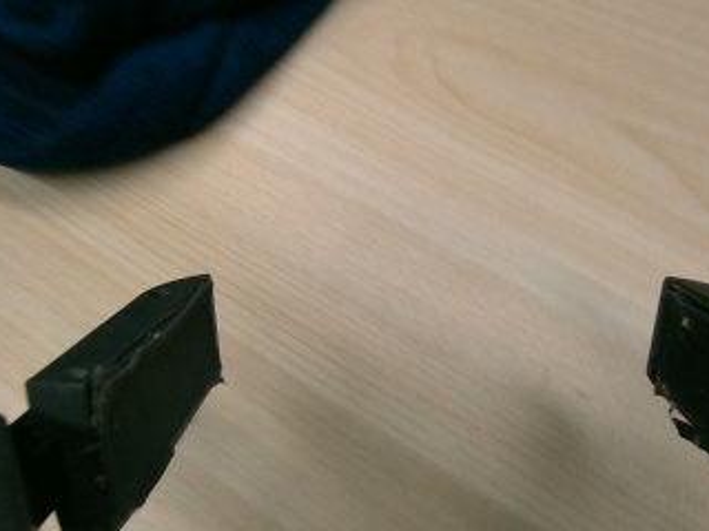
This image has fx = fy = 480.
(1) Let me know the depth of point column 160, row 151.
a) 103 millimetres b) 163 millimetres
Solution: b) 163 millimetres
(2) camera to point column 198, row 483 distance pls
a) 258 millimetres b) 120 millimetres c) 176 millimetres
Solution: b) 120 millimetres
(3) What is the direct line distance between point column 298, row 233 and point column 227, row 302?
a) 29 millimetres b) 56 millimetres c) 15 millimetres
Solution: a) 29 millimetres
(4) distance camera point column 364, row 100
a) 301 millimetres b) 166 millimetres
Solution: b) 166 millimetres
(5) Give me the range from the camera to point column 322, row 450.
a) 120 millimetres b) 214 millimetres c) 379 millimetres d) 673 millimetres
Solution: a) 120 millimetres
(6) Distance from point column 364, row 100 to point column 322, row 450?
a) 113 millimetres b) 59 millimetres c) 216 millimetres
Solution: a) 113 millimetres
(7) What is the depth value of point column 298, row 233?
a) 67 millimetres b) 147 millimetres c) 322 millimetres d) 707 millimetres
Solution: b) 147 millimetres
